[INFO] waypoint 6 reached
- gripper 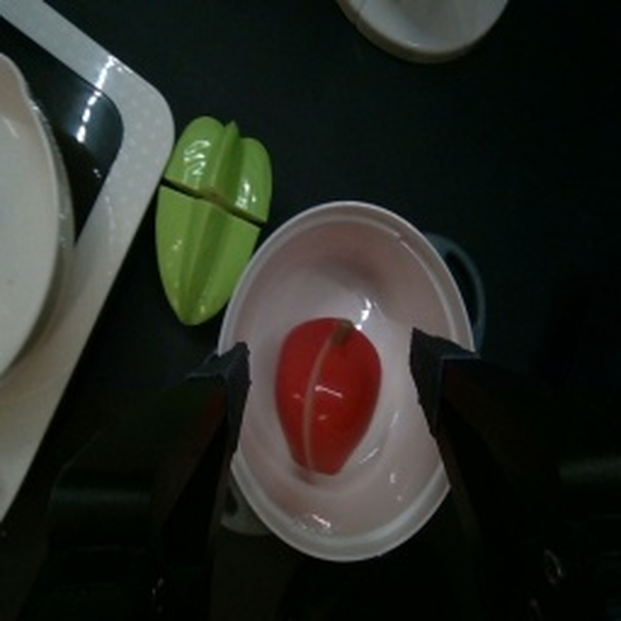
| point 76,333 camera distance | 16.3 centimetres |
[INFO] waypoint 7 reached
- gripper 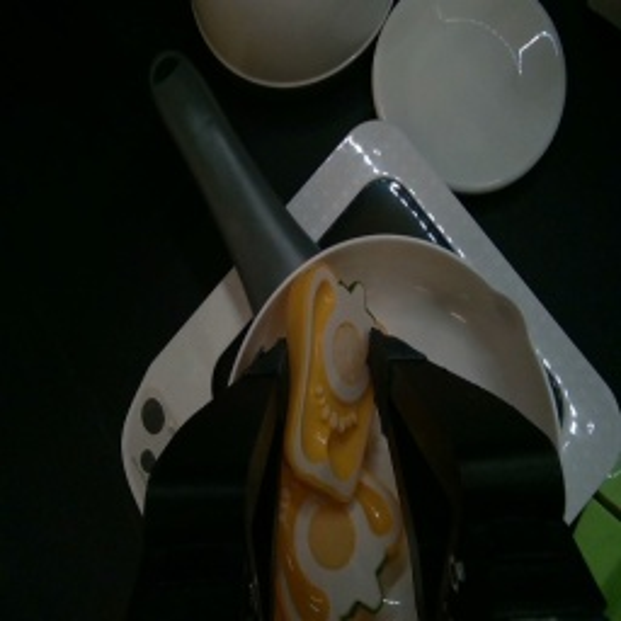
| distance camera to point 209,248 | 20.1 centimetres |
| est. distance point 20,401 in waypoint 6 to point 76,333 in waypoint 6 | 3.0 centimetres |
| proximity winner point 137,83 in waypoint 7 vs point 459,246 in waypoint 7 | point 459,246 in waypoint 7 |
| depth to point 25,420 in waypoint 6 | 15.8 centimetres |
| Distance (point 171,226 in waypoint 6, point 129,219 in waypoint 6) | 1.8 centimetres |
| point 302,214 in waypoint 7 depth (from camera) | 17.9 centimetres |
